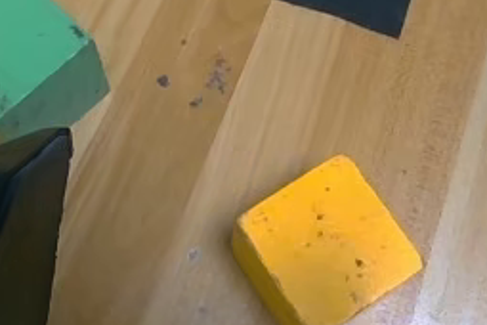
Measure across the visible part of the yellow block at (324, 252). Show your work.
Real size ≈ 3.9 cm
Endpoints: (283, 190), (362, 309)
Size in pixels = √((362 - 283)² + (309 - 190)²) = 143 px
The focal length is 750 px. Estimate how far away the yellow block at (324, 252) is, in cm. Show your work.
Depth = focal length · real size / size in pixels = 750 · 3.9 / 143 = 20.5 cm
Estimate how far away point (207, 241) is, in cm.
24.8
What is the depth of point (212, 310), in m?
0.24
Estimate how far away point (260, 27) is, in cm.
27.8
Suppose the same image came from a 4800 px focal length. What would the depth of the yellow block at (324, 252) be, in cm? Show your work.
Depth = focal length · real size / size in pixels = 4800 · 3.9 / 143 = 130.9 cm
